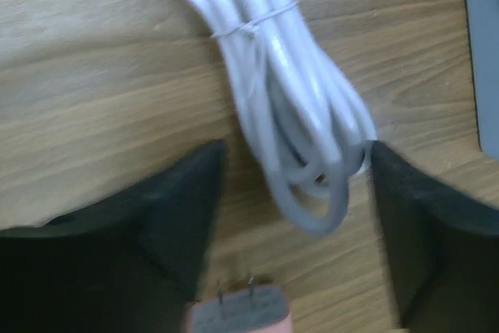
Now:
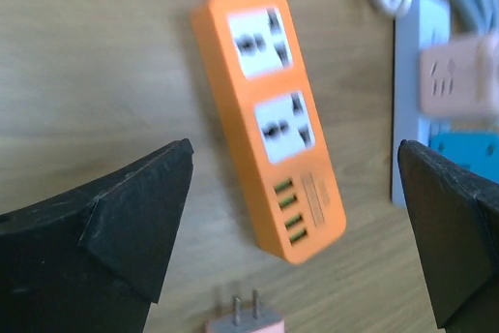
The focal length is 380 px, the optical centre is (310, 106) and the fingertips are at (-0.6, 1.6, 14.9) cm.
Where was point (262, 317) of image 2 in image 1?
[263, 307]
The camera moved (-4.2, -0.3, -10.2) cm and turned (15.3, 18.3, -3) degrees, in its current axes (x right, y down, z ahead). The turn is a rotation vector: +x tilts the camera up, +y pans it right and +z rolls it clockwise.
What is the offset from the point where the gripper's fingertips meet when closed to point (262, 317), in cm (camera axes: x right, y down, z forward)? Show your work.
Match in image 1: (263, 307)
Lens distortion: small
With the camera's turn undone = (263, 307) rotated by (-15.3, -18.3, 3) degrees = (83, 493)
Parallax in x = 83 - 262 = -179 px
Pixels from centre = 83 - 310 = -227 px
Depth = (focal length × move right - pixels from centre × move ahead) / parallax = (380 × (-4.2) - (-227) × (-10.2)) / (-179) = (-1596 - 2315.4) / (-179) = -3911.4 / (-179) = 21.9 cm
Right of the camera = (x - centre x) × depth / focal length = (262 - 310) × 21.9 / 380 = -2.8 cm
Down from the camera = (y - centre y) × depth / focal length = (317 - 106) × 21.9 / 380 = 12.2 cm
Offset = (right, down, depth) - fingertips = (-2.8, 12.2, 21.9) - (-0.6, 1.6, 14.9) = (-2.2, 10.6, 7.0) cm
Between the fingers? no
